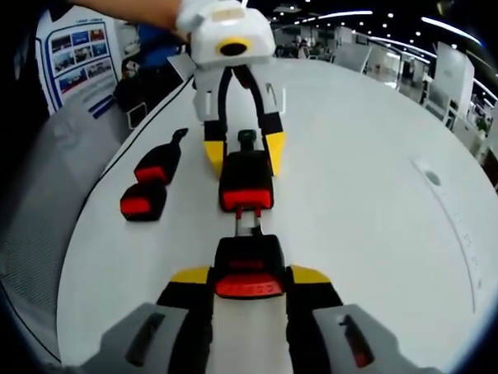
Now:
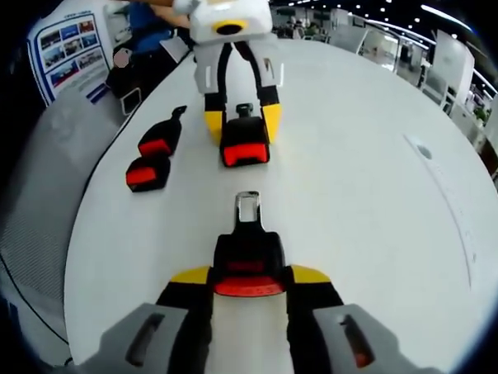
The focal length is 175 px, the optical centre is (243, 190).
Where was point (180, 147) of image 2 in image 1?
[179, 173]
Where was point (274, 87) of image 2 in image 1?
[276, 113]
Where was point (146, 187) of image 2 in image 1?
[140, 217]
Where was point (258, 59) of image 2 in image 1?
[260, 84]
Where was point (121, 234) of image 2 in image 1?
[115, 261]
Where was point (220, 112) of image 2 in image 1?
[221, 142]
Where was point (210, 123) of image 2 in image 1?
[210, 152]
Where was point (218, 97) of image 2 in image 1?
[219, 124]
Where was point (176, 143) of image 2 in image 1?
[173, 170]
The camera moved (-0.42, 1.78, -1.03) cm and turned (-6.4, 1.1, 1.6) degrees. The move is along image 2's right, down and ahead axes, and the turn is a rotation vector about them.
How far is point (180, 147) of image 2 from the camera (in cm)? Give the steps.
In image 1: (179, 173)
Lens distortion: small
Without the rotation = (179, 173) rotated by (6.4, -1.1, -1.6) degrees = (173, 155)
Disparity in y = 155 - 147 = 8 px, too small to triangulate
Depth by eye ~ 23.4 cm
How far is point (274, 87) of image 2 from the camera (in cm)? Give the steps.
In image 1: (276, 113)
Lens distortion: too large to triangulate
Depth by eye ~ 16.7 cm
